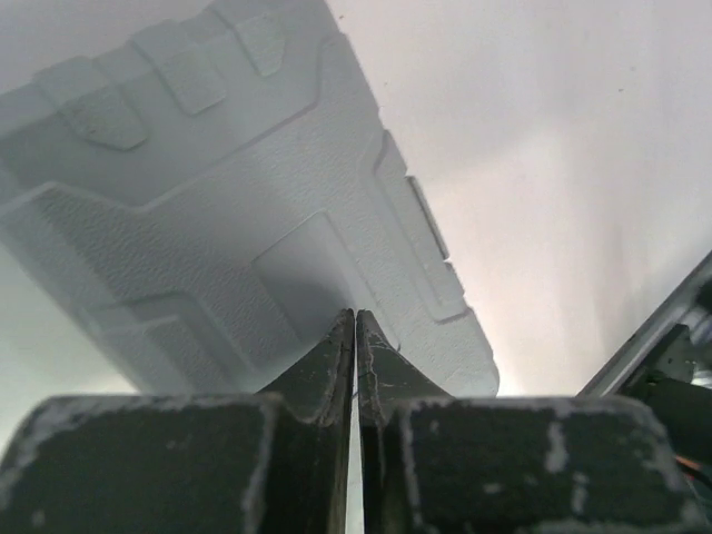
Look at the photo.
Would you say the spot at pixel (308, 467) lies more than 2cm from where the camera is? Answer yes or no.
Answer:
yes
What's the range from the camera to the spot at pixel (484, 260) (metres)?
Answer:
0.262m
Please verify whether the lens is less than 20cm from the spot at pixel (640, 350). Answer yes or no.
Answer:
no
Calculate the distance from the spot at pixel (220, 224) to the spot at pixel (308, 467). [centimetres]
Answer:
9.3cm
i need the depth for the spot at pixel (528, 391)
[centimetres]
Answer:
30.5cm
